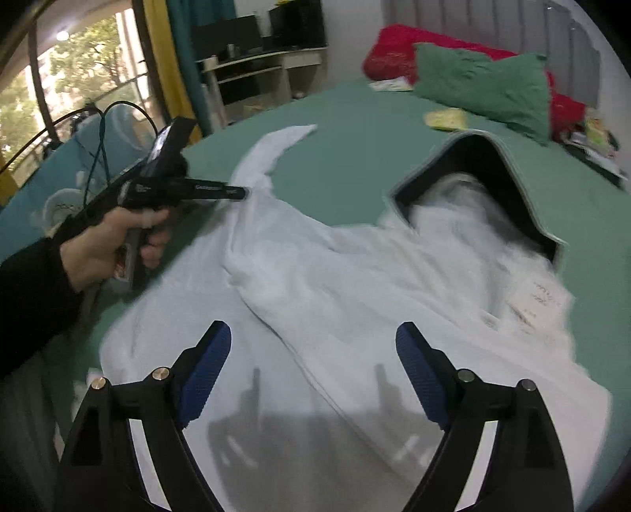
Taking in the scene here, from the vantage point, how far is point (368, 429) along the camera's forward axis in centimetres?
14.7

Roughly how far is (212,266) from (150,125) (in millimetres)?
985

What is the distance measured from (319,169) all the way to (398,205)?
181mm

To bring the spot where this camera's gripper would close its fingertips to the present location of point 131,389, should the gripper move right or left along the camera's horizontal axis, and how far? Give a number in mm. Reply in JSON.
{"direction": "left", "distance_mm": 64}

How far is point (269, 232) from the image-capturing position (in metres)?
0.295

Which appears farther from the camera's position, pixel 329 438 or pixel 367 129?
pixel 367 129

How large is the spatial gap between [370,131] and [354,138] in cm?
6.2

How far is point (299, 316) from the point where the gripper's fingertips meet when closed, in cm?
9.2

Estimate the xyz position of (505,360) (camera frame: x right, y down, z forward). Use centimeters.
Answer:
(16.8, 8.8, 14.9)

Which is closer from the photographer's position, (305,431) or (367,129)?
(305,431)

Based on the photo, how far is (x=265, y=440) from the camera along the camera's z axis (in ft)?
0.506

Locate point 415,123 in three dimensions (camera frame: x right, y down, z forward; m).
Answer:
(0.274, -0.365, 0.537)

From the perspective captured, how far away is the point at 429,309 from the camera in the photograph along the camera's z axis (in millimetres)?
200

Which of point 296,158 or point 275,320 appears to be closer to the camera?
point 275,320

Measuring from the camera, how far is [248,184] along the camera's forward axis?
37.0 centimetres

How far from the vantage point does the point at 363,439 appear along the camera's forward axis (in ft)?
0.477

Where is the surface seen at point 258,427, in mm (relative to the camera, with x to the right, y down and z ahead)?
(-45, 138, 162)

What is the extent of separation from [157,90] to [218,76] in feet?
1.502

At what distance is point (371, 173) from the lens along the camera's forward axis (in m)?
0.379

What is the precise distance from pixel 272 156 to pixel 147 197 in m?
0.282

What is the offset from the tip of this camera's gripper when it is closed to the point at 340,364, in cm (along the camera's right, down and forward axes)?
(2.1, 4.8, 5.5)

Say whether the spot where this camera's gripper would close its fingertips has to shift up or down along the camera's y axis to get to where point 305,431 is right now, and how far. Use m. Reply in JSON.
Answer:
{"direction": "down", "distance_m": 0.099}

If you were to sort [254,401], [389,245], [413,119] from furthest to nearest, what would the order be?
1. [413,119]
2. [389,245]
3. [254,401]

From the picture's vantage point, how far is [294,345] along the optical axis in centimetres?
20.1

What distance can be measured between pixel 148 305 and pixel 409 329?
29.2cm

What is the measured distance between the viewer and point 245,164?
433 millimetres

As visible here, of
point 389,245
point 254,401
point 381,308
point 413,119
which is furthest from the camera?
point 413,119
